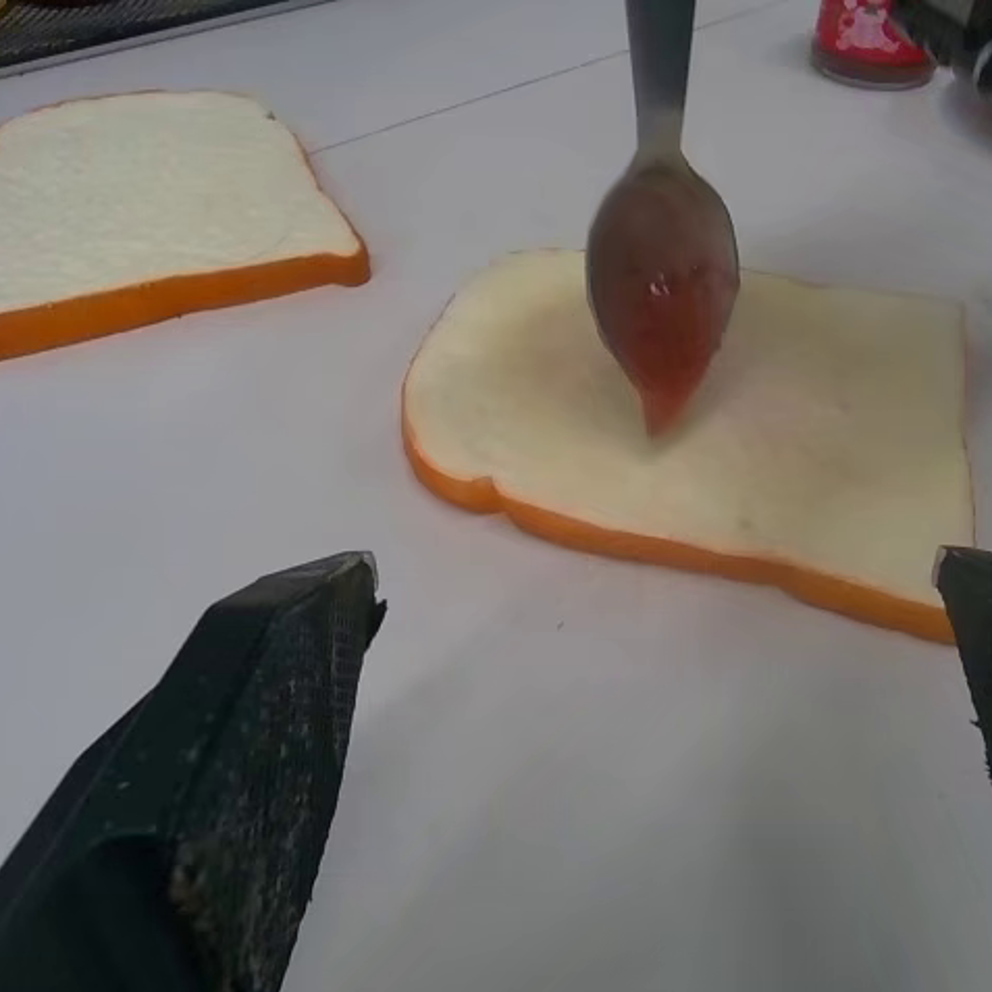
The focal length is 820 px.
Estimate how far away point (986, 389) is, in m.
0.218
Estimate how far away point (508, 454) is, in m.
0.183
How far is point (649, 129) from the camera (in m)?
0.136
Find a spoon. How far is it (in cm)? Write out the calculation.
Position in the image: (664, 271)
Edge pixels: (595, 218), (728, 218)
Size in pixels = 728 - 595 = 133 px
Physical size ≈ 2.4 cm
Depth = focal length × physical size / size in pixels = 820 × 2.4 / 133 = 14.8 cm
